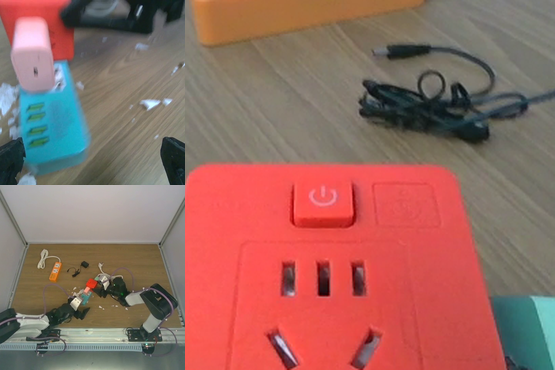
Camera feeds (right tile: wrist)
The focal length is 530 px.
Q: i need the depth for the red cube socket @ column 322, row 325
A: I'd estimate 0.086 metres.
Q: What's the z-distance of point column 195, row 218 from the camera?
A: It's roughly 0.100 metres from the lens.
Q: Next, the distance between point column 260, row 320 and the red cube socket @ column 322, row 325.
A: Estimated: 0.010 metres.
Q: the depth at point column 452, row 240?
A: Close to 0.103 metres.
